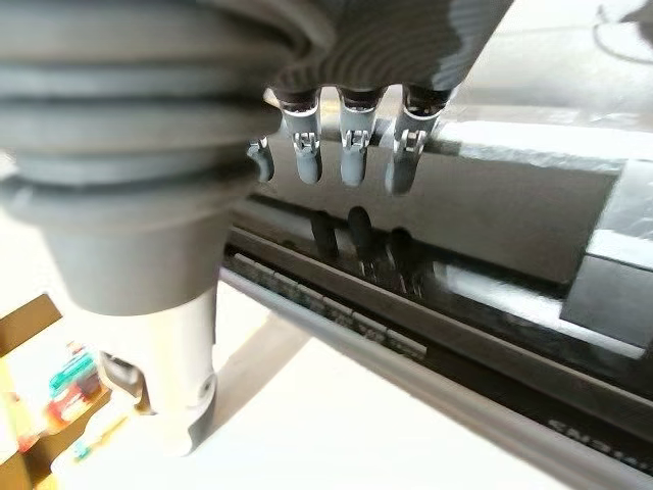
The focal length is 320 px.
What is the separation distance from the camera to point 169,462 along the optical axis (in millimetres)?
114

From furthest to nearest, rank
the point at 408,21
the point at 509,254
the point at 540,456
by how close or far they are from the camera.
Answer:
1. the point at 509,254
2. the point at 540,456
3. the point at 408,21

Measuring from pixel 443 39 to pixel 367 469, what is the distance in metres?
0.12

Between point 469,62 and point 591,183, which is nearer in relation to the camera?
point 469,62

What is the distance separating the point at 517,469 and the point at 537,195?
102mm

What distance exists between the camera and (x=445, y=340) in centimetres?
12.5

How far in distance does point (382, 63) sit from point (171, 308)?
7.4 cm

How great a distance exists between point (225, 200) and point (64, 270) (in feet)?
0.11

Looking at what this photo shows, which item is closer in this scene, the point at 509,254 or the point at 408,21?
the point at 408,21

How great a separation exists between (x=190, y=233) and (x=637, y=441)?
133 mm

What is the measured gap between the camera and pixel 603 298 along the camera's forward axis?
114 millimetres

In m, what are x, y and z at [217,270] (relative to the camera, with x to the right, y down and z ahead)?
(-0.023, 0.002, 0.078)

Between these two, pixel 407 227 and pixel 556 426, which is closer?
pixel 556 426

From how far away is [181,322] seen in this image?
0.07 m

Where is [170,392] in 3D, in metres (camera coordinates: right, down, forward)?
(-0.038, 0.036, 0.087)

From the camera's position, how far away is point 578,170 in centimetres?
12.8

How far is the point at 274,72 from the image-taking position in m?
0.06

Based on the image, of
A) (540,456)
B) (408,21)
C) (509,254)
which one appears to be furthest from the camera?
(509,254)

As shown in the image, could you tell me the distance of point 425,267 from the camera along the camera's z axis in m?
0.15

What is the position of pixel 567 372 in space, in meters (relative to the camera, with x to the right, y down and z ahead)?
(0.085, 0.037, 0.107)

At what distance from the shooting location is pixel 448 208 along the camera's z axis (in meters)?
0.15

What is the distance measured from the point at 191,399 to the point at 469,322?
0.10m

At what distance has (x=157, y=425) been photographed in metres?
0.10
